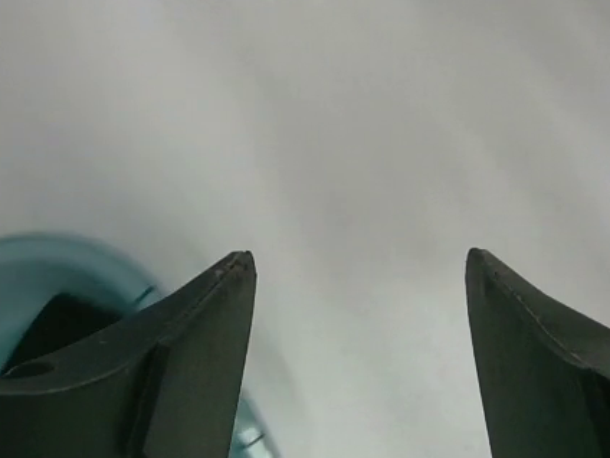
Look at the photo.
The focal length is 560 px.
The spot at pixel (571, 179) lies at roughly 482 mm from the camera.
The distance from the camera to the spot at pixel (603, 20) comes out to 529 mm.
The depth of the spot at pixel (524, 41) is 506 mm.
